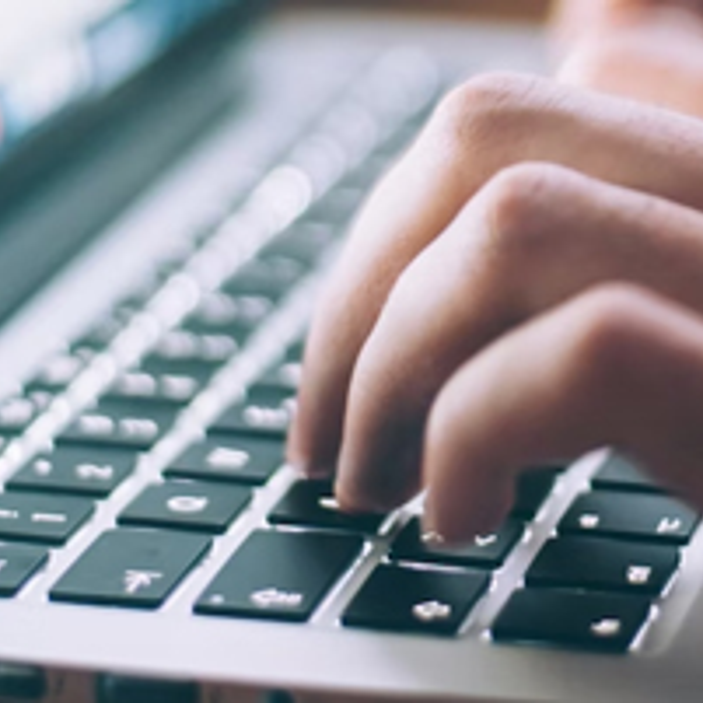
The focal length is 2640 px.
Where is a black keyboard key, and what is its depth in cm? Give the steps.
Pixel: (281, 575)
Edge pixels: (194, 606), (365, 543)
Size in pixels = sqrt((365 - 194)**2 + (606 - 543)**2) = 182 px
Real size ~ 2.1 cm
Depth = focal length * real size / size in pixels = 2640 * 2.1 / 182 = 30.5 cm
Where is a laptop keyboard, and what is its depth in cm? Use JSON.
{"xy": [225, 480], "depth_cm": 33.6}
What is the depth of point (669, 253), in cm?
28.8
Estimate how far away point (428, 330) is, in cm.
29.3
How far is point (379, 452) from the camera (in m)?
0.304
